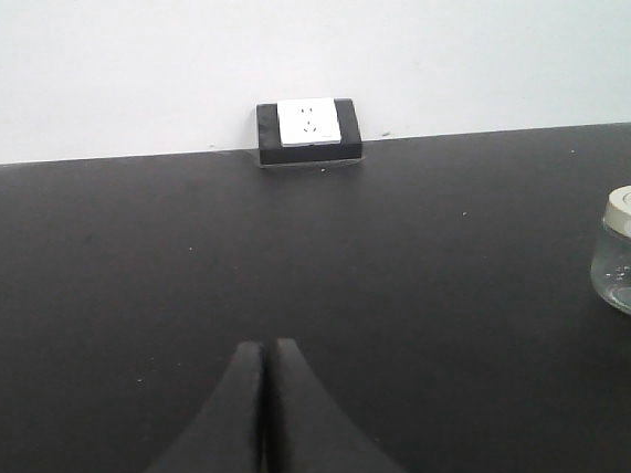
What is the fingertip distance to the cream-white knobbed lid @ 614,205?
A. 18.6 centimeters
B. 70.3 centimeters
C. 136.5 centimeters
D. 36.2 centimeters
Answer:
D
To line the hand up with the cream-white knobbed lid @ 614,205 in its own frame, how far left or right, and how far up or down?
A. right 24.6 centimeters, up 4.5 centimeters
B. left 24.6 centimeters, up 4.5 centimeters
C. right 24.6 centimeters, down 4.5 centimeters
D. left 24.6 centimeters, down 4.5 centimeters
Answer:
C
